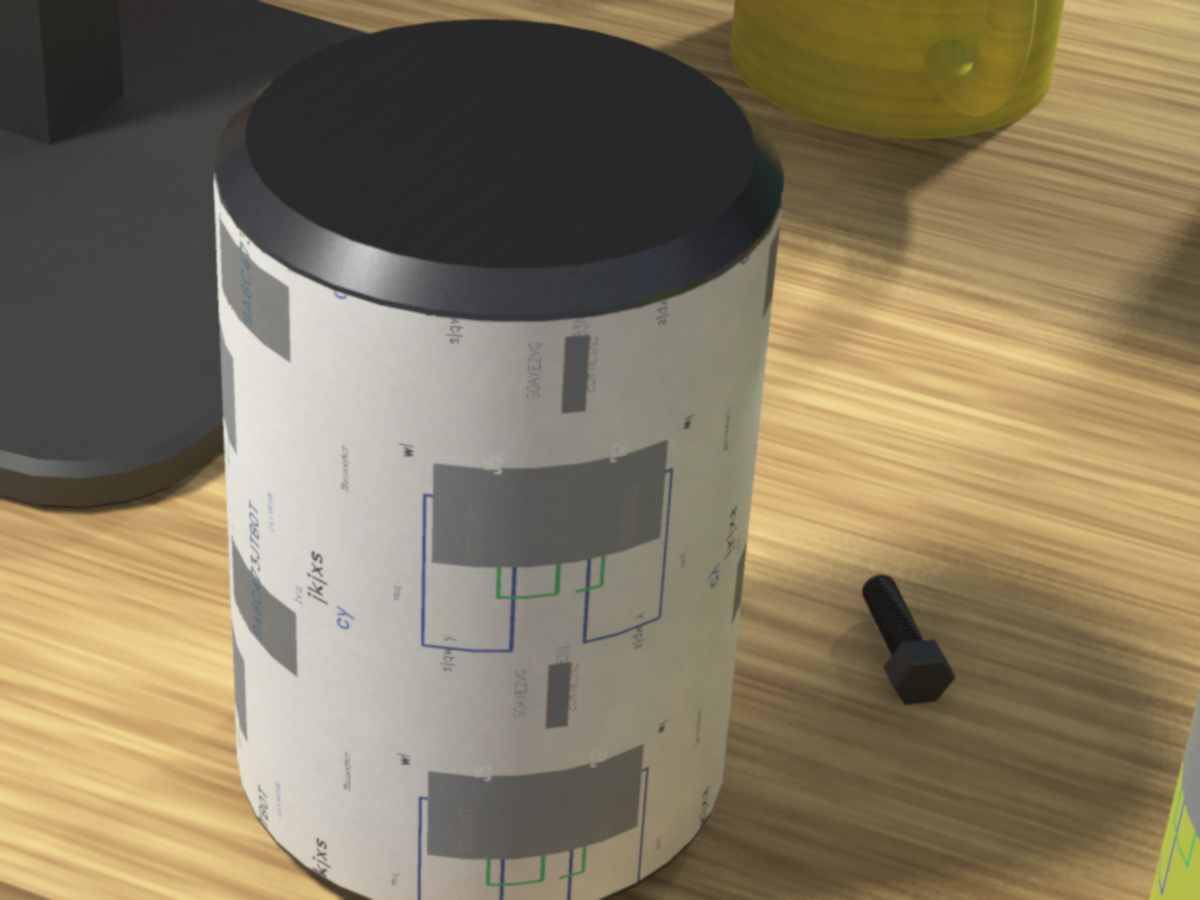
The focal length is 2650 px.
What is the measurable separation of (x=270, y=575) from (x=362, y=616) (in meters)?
0.017

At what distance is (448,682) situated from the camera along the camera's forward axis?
0.349 metres

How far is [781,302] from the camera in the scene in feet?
1.704

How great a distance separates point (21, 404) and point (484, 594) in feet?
0.495

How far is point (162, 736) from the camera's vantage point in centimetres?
40.9

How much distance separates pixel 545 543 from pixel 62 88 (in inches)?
9.33

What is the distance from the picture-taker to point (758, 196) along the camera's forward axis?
1.104 feet

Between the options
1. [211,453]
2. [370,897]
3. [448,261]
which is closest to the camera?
[448,261]

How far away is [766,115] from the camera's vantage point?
582 mm

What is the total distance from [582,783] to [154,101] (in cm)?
24.1

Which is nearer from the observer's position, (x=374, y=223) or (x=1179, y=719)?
(x=374, y=223)

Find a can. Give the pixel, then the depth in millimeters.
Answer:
(489, 452), 327 millimeters

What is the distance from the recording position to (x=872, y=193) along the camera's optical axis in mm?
556

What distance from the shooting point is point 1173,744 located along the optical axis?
1.375 feet

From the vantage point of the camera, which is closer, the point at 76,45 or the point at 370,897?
the point at 370,897

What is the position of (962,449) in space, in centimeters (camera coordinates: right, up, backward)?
(6.6, 0.0, -48.2)

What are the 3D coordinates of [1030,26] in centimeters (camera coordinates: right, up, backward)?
(8.5, 8.4, -52.3)

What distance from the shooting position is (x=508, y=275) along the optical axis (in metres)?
0.316
